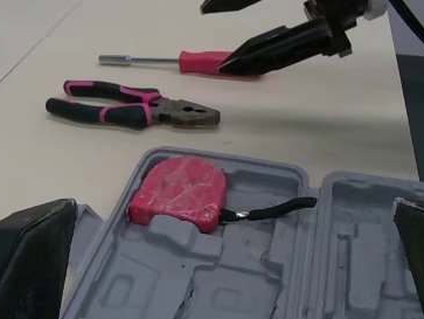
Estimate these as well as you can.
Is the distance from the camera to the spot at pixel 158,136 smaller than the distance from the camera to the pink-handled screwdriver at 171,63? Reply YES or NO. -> YES
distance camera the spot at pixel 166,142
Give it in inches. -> Looks like 15.2 in.
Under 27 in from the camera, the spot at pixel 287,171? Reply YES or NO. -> YES
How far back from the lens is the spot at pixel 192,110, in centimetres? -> Maybe 39.9 cm.
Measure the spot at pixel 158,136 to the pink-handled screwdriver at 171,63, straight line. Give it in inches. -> Looks like 4.6 in.
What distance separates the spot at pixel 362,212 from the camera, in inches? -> Looks like 12.3 in.
